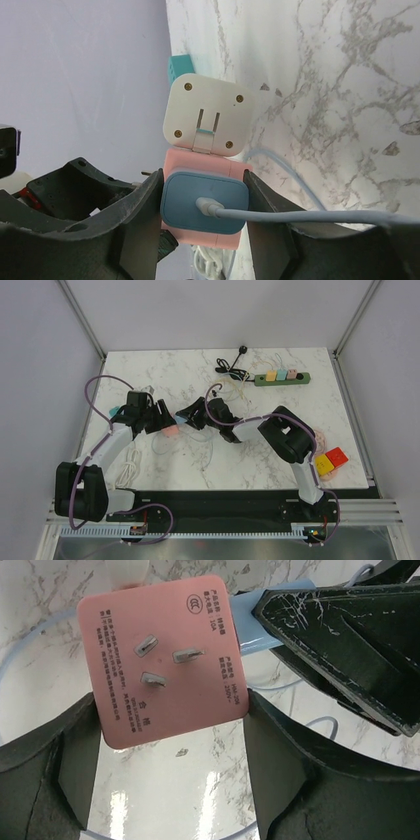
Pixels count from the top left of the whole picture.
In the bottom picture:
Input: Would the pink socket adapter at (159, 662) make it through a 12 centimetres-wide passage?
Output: Yes
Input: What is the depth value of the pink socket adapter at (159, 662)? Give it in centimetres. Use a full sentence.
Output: The distance from the camera to the pink socket adapter at (159, 662) is 12.9 centimetres.
